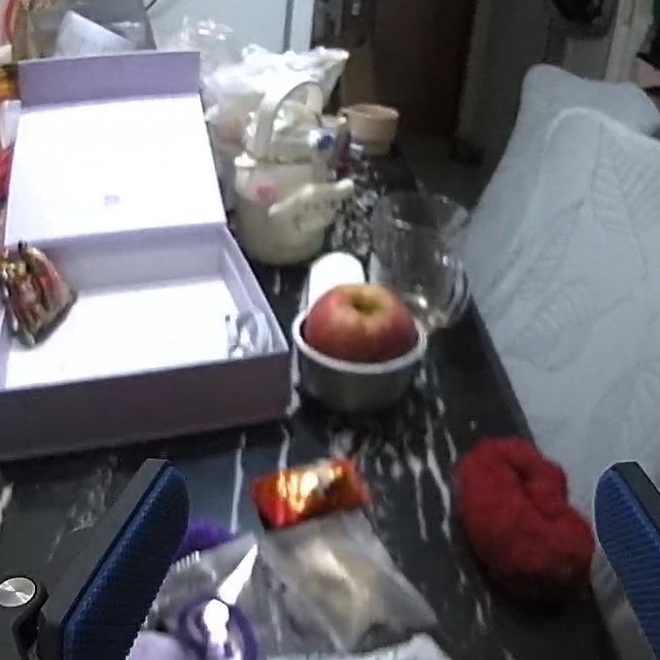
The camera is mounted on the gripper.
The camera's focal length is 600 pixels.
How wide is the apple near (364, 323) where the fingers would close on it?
I'd say 8 cm.

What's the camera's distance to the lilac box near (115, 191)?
Depth: 54 cm.

